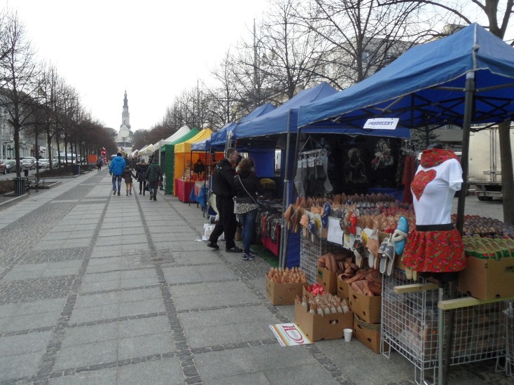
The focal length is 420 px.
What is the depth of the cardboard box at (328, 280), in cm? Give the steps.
Edges: (318, 266), (336, 293)
Actual size across the line of sight ≈ 38.0 cm
Size in the image = √((336 - 318)² + (293 - 266)²) = 32 px
Depth = focal length · actual size / size in the image = 420 · 38.0 / 32 = 498.8 cm
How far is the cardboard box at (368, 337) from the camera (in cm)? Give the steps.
Edges: (355, 316), (379, 353)
Actual size across the line of sight ≈ 42.4 cm
Size in the image = √((379 - 355)² + (353 - 316)²) = 44 px
Depth = focal length · actual size / size in the image = 420 · 42.4 / 44 = 404.7 cm
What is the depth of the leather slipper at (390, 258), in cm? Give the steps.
Edges: (390, 236), (389, 275)
Actual size across the line of sight ≈ 33.5 cm
Size in the image = √((390 - 389)² + (275 - 236)²) = 39 px
Depth = focal length · actual size / size in the image = 420 · 33.5 / 39 = 360.8 cm
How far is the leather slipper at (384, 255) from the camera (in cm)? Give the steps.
Edges: (384, 237), (384, 273)
Actual size across the line of sight ≈ 32.4 cm
Size in the image = 273 - 237 = 36 px
Depth = focal length · actual size / size in the image = 420 · 32.4 / 36 = 378.0 cm
